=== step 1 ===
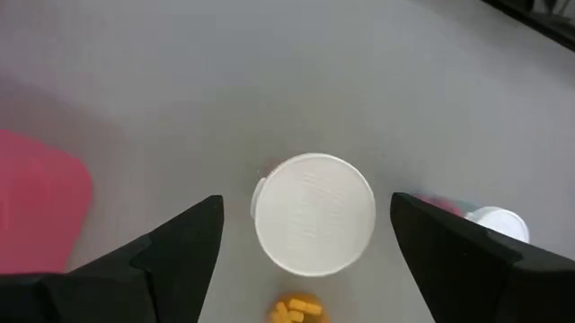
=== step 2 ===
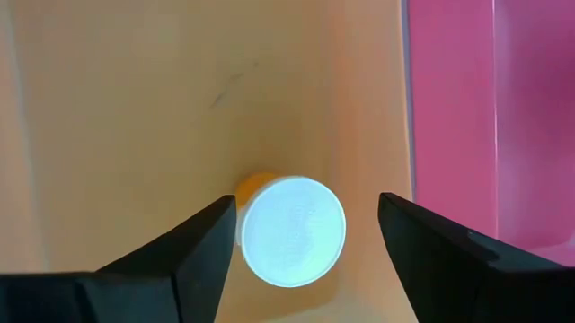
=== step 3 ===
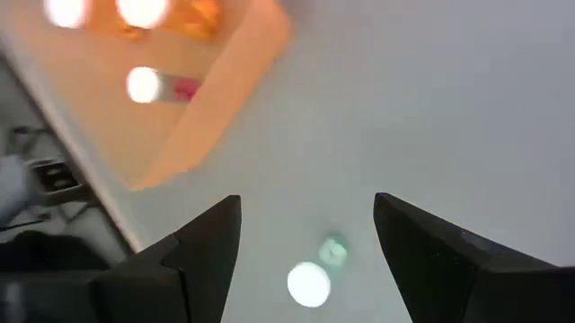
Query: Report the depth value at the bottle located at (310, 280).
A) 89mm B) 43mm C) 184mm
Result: C
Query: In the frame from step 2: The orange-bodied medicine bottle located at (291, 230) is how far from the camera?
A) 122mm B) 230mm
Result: A
